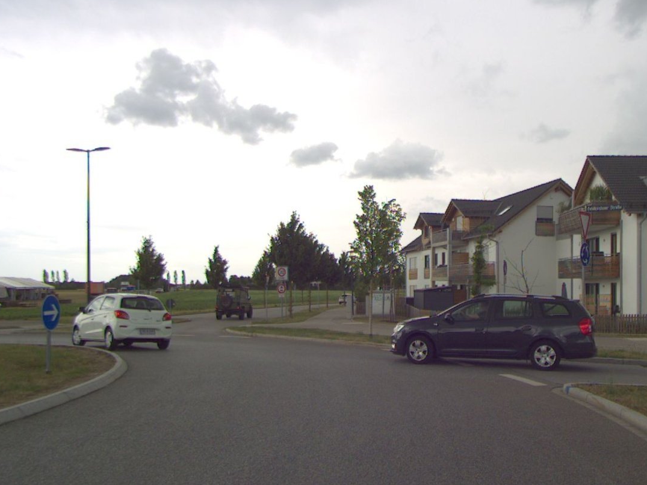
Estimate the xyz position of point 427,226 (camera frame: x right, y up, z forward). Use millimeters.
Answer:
(10238, 1484, 57593)

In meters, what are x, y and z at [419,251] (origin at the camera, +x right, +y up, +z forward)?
(9.88, -0.84, 59.95)

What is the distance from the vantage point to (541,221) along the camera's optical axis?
1741 inches

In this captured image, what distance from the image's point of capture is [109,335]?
50.1ft

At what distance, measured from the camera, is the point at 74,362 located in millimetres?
11567

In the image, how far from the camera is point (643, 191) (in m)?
31.9

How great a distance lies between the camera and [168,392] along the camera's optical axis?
333 inches

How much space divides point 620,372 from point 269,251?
30.4 m

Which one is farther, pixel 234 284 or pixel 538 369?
pixel 234 284

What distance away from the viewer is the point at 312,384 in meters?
9.25

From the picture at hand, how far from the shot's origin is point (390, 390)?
8.61m

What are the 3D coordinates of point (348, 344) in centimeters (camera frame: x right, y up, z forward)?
(72, -281, 1682)

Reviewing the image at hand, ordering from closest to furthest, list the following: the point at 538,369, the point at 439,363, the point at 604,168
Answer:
the point at 538,369 < the point at 439,363 < the point at 604,168

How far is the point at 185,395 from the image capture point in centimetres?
821

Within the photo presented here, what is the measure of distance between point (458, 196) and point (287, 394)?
44371 millimetres

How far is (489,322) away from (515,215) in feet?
111

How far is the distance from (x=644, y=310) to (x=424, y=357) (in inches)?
775

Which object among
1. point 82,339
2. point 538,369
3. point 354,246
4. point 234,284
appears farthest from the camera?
point 234,284

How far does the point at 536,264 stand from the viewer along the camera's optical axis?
44006 mm

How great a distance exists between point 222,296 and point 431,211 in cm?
2731

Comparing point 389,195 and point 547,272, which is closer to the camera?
point 389,195

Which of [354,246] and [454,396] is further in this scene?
[354,246]

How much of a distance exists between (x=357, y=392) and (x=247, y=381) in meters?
2.11
